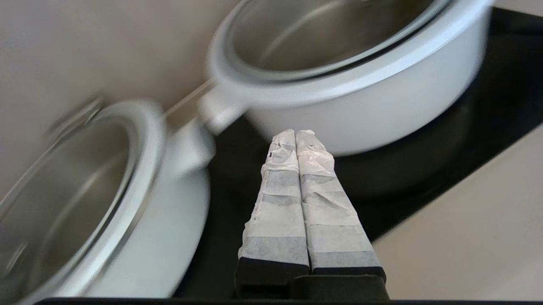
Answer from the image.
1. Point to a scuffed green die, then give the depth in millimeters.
This image doesn't seem to have a scuffed green die in it.
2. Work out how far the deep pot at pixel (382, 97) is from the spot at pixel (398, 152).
87 millimetres.
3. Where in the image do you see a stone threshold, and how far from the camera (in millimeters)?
I don't see the stone threshold anywhere in the frame.
